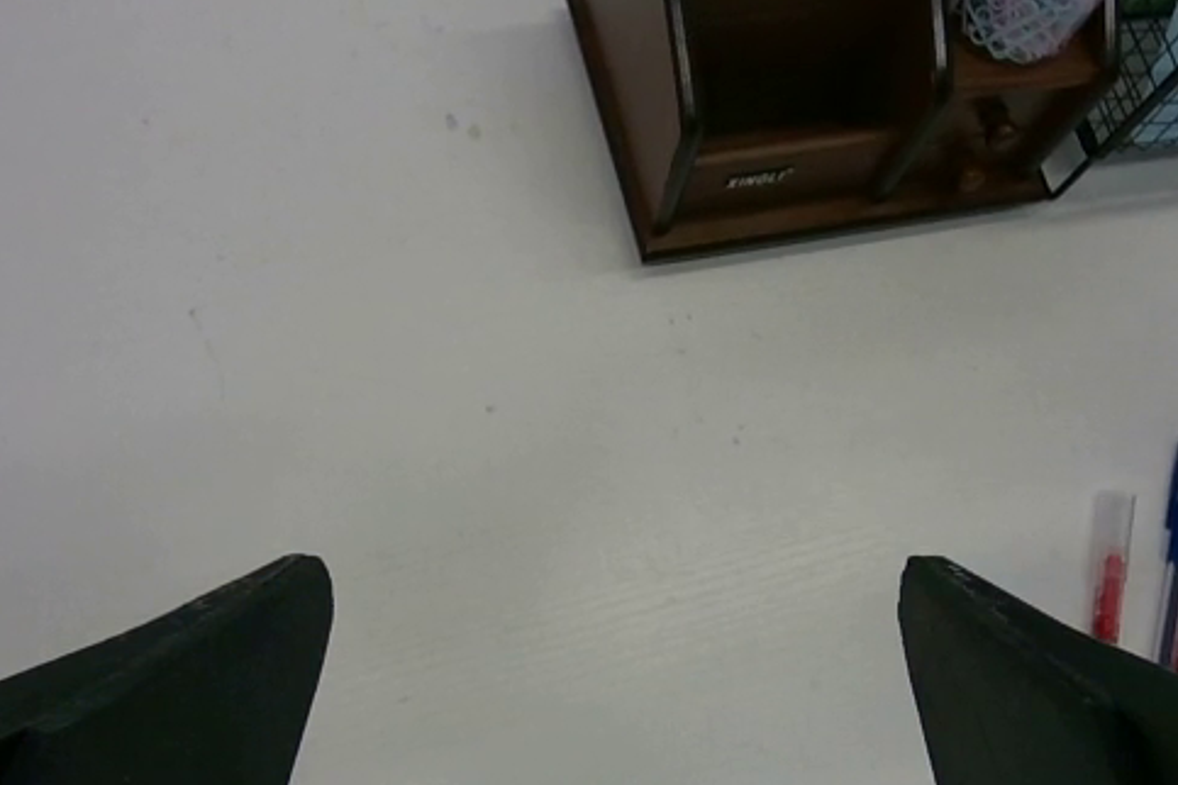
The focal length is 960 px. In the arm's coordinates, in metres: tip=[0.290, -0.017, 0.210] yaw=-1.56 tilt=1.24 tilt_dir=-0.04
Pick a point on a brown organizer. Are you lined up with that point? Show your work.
Brown organizer: pixel (791, 86)
Where the gripper would land if it went straight down: (544, 714)
Offset right in the picture ≈ 0.091 m
Offset up in the picture ≈ 0.250 m
Picture right, in the arm's axes = (cos(yaw), sin(yaw)) = (cos(-1.56), sin(-1.56)) = (0.011, -1.000)
Picture up, in the arm's axes = (-sin(yaw), cos(yaw)) = (1.000, 0.011)
Move = offset right × picture right + offset up × picture up = 0.091 × (0.011, -1.000) + 0.250 × (1.000, 0.011) = (0.251, -0.088) m
New position = tip + move = (0.290, -0.017) + (0.251, -0.088) = (0.541, -0.105) m
Distance to move = √(0.251² + (-0.088)²) = 0.266 m
Lined up (within 0.02 m)? 0.266 ≥ 0.02, so no
